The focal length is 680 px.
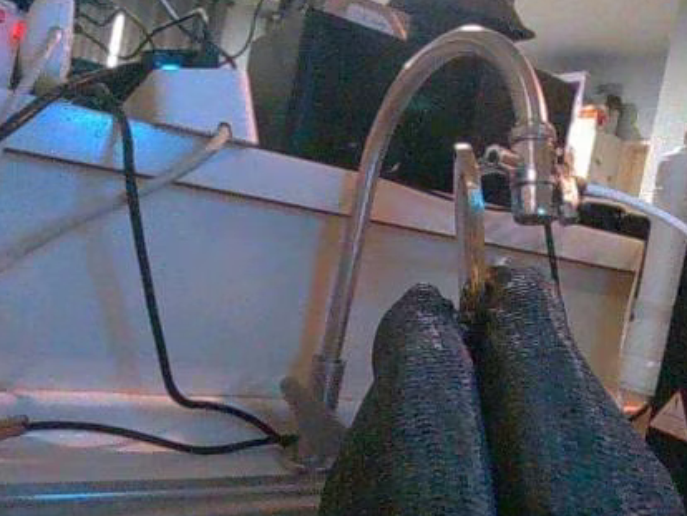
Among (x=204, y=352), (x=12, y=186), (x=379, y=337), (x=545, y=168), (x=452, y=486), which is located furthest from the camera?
(x=204, y=352)

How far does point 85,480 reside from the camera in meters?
0.452

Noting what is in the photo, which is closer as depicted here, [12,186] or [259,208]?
[12,186]

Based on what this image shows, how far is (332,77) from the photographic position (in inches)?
24.06

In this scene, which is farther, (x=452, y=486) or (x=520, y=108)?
(x=520, y=108)

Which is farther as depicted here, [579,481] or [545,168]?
[545,168]

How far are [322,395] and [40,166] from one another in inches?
9.90

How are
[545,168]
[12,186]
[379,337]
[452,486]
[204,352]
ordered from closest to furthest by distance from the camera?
[452,486], [379,337], [545,168], [12,186], [204,352]

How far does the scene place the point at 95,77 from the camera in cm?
46.0

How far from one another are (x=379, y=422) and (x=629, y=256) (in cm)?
71.0

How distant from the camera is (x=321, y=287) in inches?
21.87

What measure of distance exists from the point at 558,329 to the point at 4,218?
439mm

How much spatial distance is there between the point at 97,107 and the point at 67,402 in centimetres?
20.4

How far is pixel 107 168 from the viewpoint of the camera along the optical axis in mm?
462

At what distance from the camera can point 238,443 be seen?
1.739 feet

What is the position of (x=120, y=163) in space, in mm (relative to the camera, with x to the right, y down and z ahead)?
(-147, -62, 460)

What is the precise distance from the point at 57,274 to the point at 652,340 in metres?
0.500

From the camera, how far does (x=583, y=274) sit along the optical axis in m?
0.709

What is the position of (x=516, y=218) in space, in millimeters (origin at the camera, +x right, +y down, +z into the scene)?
(96, -21, 362)

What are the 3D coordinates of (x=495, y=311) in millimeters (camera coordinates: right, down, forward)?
(19, 7, 84)

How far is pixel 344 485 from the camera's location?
0.208ft

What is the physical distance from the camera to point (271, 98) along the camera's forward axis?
0.640 m

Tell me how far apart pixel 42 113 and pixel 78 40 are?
71 mm
